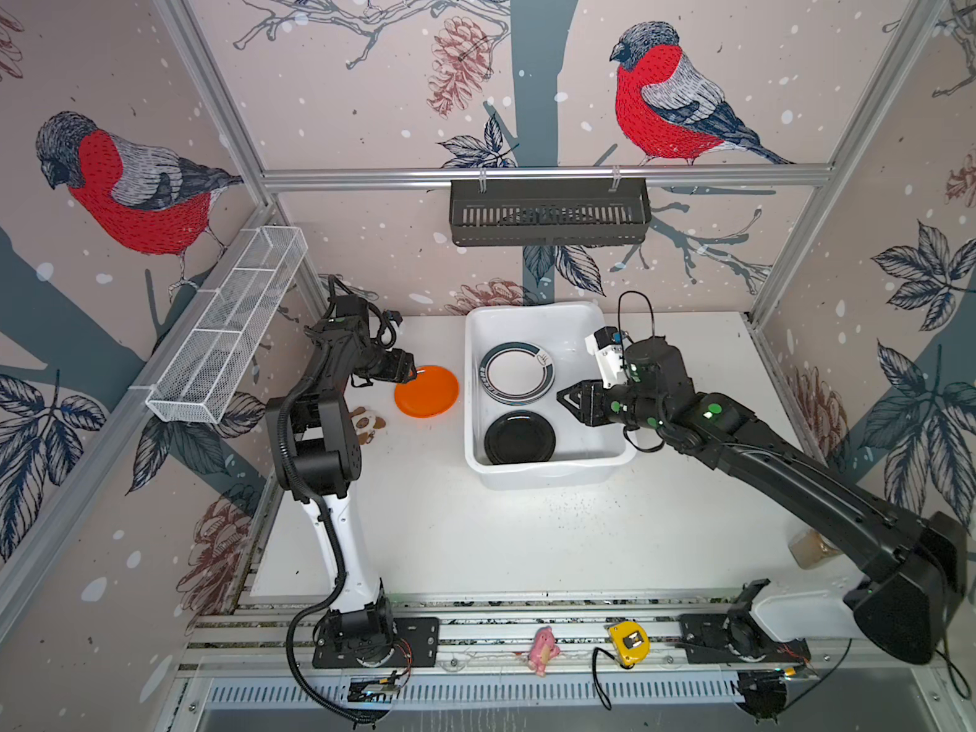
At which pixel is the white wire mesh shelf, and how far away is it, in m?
(266, 257), 0.926 m
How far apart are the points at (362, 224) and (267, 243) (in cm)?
21.4
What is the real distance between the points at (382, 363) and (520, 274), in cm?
45.7
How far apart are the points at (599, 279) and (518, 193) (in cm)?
34.8
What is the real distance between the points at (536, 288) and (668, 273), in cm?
34.9
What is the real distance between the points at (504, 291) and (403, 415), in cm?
42.7
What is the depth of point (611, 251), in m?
1.128
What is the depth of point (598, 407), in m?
0.662
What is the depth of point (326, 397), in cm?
56.8
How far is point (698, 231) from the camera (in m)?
1.083
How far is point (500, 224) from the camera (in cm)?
106.5
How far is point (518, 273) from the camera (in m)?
1.172
